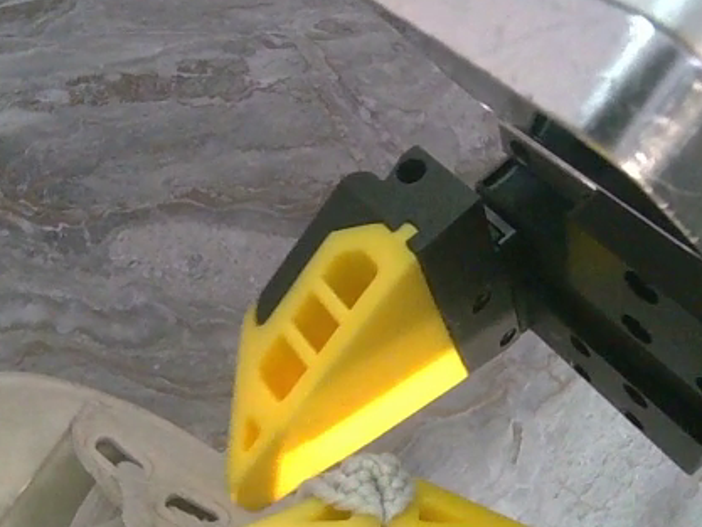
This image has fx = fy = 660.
### Which sits in front relative to the camera, the spot at pixel x=271, y=56 or the spot at pixel x=559, y=221? Use a full sentence.
Looking at the spot at pixel x=271, y=56 and the spot at pixel x=559, y=221, what sits nearer the lens is the spot at pixel x=559, y=221.

### Range to the spot at pixel x=164, y=59? Use a full sentence.
The z-distance from the camera to the spot at pixel x=164, y=59 is 43 centimetres.

### Hey, which is nearer the camera, the spot at pixel x=450, y=101 or the spot at pixel x=157, y=219? Use a full sentence.
When the spot at pixel x=450, y=101 and the spot at pixel x=157, y=219 are compared by distance to the camera, the closer is the spot at pixel x=157, y=219.

### What's the distance from my viewpoint to the spot at pixel x=148, y=111? Use a full sentence.
The z-distance from the camera to the spot at pixel x=148, y=111 is 39 centimetres.

### For this image, determine the depth of the spot at pixel x=238, y=85. Use a full sentence.
From where the picture was taken, the spot at pixel x=238, y=85 is about 43 centimetres away.

### Roughly how far is the spot at pixel x=157, y=219 from the spot at pixel x=148, y=111 in the actual scene? Use a full sentence.
The spot at pixel x=148, y=111 lies at a distance from the spot at pixel x=157, y=219 of about 8 centimetres.

